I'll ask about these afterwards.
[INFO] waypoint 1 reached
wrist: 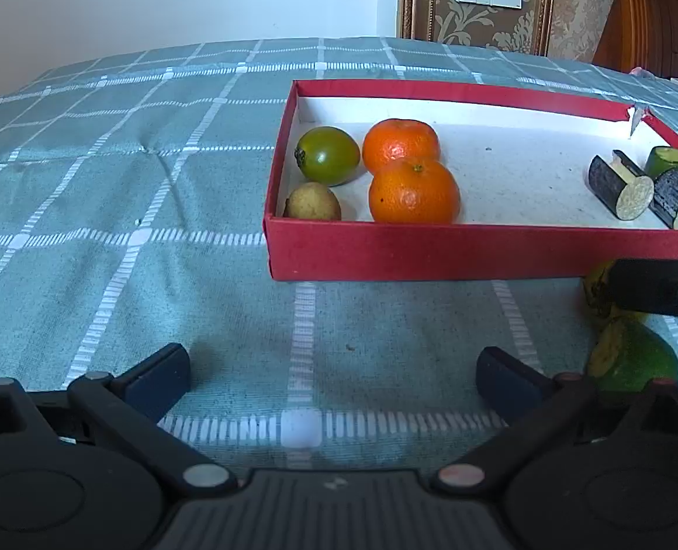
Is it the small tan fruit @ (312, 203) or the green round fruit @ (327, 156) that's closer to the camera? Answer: the small tan fruit
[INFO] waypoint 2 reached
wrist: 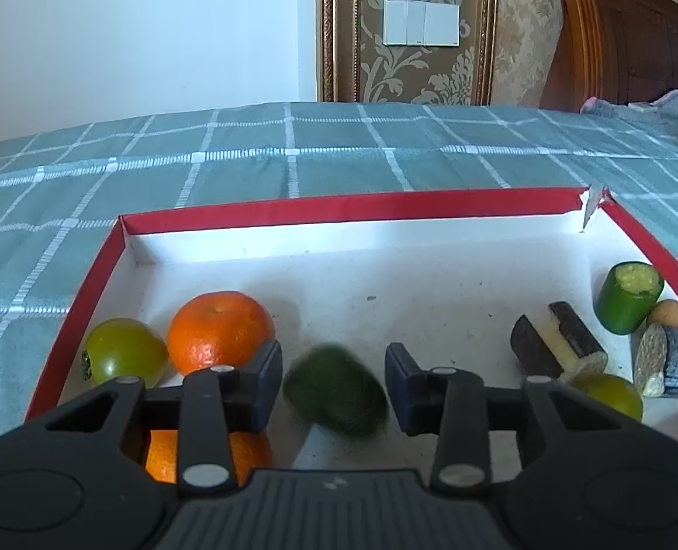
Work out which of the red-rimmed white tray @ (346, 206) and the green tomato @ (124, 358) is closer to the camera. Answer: the green tomato
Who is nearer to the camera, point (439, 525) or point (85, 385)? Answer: point (439, 525)
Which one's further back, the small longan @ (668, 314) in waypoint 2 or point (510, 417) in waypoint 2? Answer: the small longan @ (668, 314) in waypoint 2
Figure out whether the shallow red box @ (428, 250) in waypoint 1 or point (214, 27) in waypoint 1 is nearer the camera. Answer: the shallow red box @ (428, 250) in waypoint 1
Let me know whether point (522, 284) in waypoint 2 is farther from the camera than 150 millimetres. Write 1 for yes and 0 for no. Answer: 1
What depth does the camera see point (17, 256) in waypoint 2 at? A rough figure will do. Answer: 256 millimetres
